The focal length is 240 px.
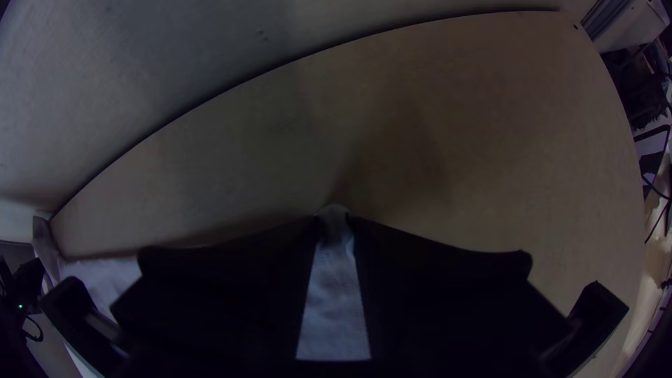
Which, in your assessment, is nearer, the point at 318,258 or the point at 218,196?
the point at 318,258

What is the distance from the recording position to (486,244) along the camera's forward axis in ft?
0.336

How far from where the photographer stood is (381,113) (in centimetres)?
12.1

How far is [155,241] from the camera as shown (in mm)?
125

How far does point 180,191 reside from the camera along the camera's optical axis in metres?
0.128

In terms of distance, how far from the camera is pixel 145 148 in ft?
0.456

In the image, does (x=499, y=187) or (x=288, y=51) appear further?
(x=288, y=51)

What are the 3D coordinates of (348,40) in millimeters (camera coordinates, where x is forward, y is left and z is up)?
(142, -9, 76)

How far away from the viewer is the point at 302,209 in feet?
0.386

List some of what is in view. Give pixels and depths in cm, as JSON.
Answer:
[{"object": "shirt", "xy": [334, 301], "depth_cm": 10.4}]

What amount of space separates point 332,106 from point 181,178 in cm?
10.4

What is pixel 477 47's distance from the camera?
0.121 m

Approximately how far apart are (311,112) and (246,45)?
6.0cm

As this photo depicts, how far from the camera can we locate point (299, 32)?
0.131 m

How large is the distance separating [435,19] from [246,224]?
0.177 m

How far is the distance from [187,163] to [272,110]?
0.065 meters

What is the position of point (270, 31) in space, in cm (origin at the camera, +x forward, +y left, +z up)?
(12.3, 3.7, 7.5)

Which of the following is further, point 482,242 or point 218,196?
point 218,196
